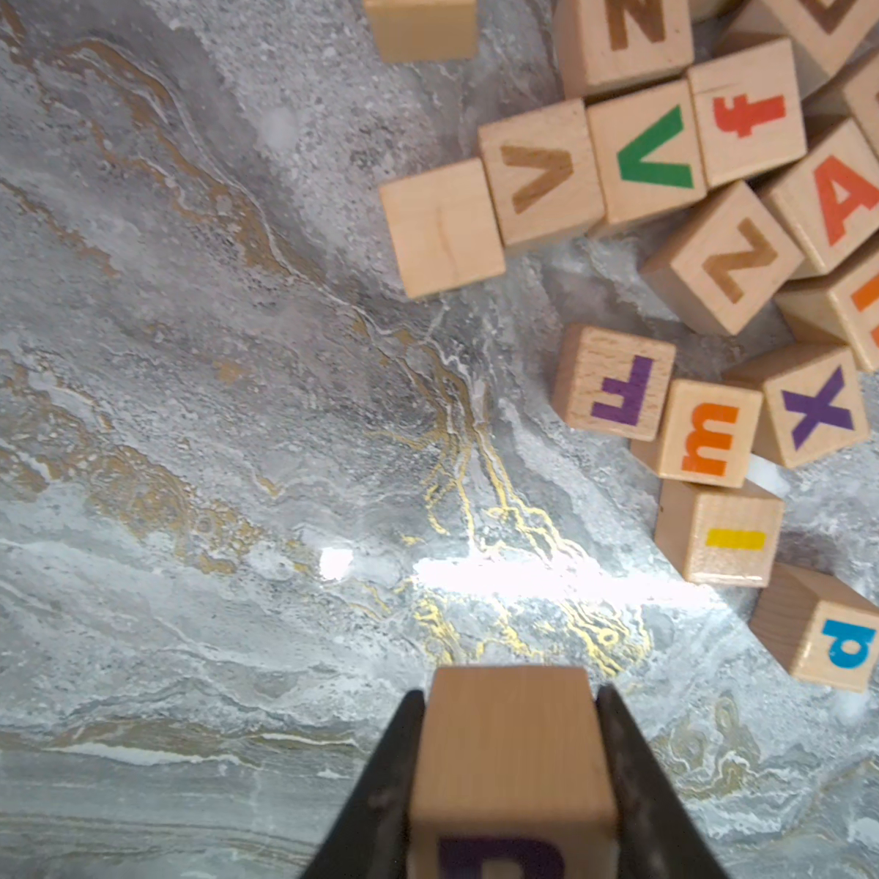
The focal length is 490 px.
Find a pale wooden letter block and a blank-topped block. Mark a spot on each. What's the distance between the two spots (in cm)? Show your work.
Pale wooden letter block: pixel (822, 630), depth ~ 16.9 cm
Blank-topped block: pixel (510, 792), depth ~ 6.8 cm
Gap across the image ~ 10.8 cm
Depth gap = 16.9 - 6.8 = 10.1 cm
Total distance = sqrt(gap across the image**2 + depth gap**2) = sqrt(10.8**2 + 10.1**2) = 14.8 cm
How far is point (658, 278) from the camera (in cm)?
15.9
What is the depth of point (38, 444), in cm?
16.9
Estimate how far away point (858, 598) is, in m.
0.181
